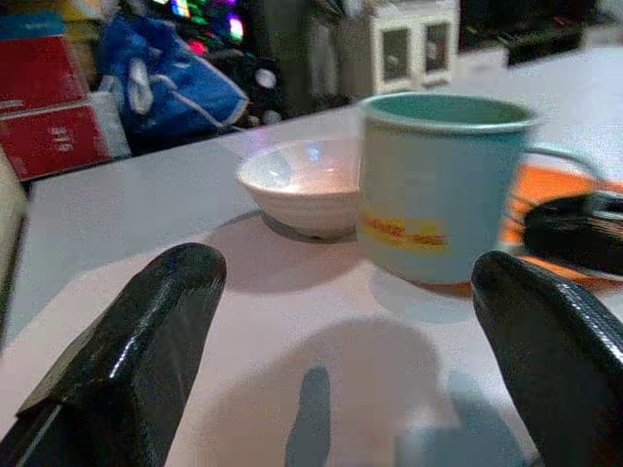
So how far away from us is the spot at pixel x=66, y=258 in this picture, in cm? Its depth is about 37.5 centimetres.
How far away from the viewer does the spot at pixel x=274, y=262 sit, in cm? 32.6 centimetres.
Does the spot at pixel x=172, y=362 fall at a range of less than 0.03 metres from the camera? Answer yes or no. no
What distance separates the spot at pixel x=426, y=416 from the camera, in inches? It's about 7.5 inches away.
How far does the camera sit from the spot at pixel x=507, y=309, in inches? About 3.3 inches.
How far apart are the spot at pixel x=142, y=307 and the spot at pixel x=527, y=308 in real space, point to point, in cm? It's about 7.1 centimetres.
